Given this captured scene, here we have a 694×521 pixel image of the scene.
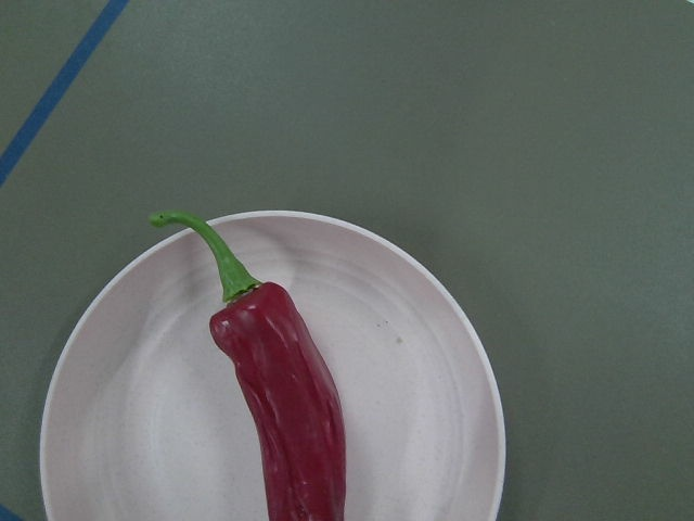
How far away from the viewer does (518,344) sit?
23.8cm

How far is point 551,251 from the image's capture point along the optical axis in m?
0.243

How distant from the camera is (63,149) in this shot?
0.267 metres

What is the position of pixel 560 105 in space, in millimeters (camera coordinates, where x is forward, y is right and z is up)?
(254, 108, 79)

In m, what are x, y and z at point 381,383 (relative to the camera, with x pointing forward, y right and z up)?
(0.232, 0.016, -0.056)

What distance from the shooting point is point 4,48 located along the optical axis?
0.911ft

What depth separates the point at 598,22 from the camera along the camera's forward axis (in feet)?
0.851

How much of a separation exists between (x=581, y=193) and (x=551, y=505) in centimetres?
14.6

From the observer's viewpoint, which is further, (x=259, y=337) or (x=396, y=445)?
(x=396, y=445)

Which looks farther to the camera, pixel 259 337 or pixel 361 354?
pixel 361 354

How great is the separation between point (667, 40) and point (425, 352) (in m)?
0.202

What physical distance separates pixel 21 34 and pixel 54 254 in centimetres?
12.9

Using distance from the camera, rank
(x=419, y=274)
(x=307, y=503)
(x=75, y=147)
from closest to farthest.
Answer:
(x=307, y=503) < (x=419, y=274) < (x=75, y=147)

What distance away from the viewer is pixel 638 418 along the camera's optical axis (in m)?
0.230

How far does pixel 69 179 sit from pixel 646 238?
0.292 metres

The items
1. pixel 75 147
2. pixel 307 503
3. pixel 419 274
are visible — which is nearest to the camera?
pixel 307 503

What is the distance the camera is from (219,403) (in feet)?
0.777

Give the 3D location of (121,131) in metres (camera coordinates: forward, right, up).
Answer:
(0.266, -0.119, 0.069)

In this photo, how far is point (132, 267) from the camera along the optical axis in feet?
0.738

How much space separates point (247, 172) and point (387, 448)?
151 millimetres

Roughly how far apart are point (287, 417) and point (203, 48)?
19.8 cm

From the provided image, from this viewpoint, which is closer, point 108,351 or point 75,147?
point 108,351

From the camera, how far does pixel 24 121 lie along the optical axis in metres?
0.271
